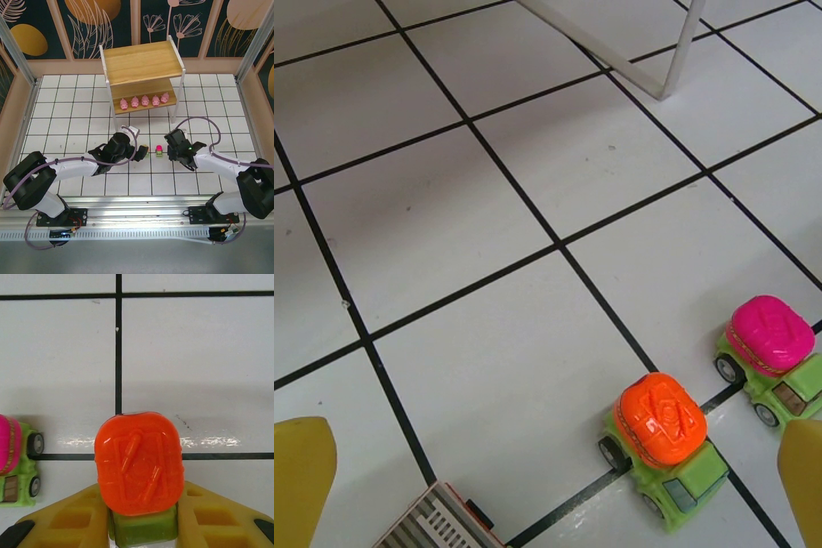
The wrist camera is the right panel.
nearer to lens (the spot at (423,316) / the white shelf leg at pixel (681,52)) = the spot at (423,316)
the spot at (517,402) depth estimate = 0.186m
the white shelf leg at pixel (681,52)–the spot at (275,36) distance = 0.259m
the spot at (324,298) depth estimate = 0.204m
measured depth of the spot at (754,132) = 0.276m
